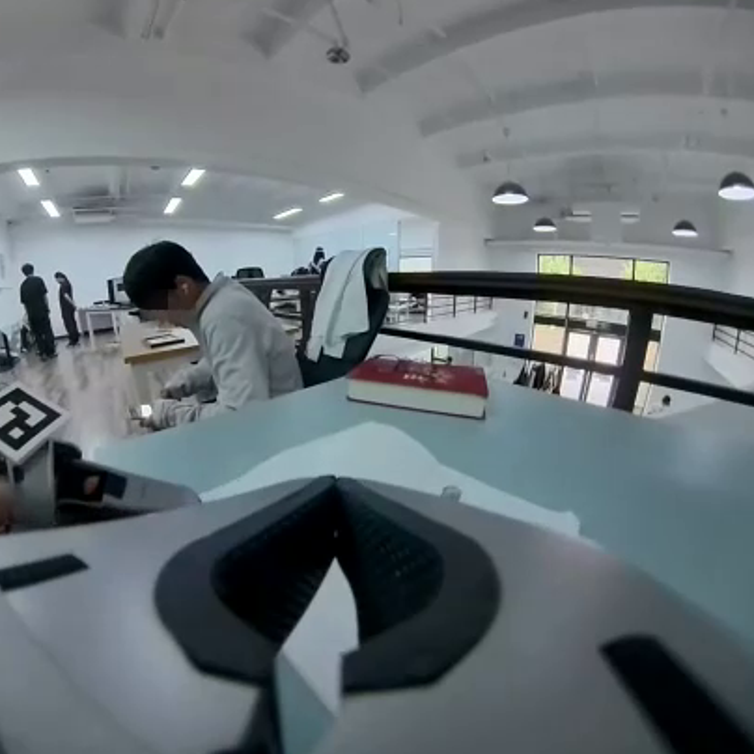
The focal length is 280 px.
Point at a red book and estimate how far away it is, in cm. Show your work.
Pixel: (418, 385)
Opposite edges: (351, 375), (488, 395)
Apparent size = √((488 - 351)² + (395 - 375)²) = 138 px
True size ≈ 26.8 cm
Depth = focal length × true size / apparent size = 280 × 26.8 / 138 = 54.4 cm
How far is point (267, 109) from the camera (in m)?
2.533
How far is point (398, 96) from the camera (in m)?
3.204
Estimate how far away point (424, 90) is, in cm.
302.6
